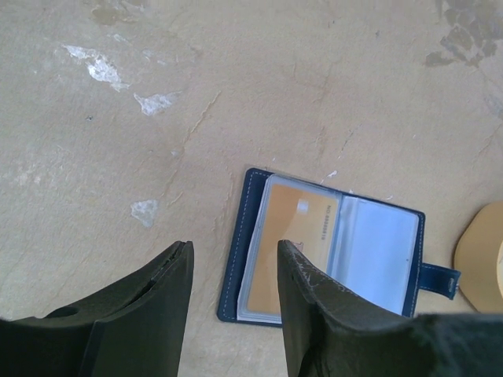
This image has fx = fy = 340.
- Would the part of the card holder near (433, 278) be in the half of this photo touching the neighbouring image if the neighbour went on the right?
- Yes
- Splitting the photo down the middle, which half would be safe to throw away if the part of the card holder near (433, 278) is needed, left or right?
- Left
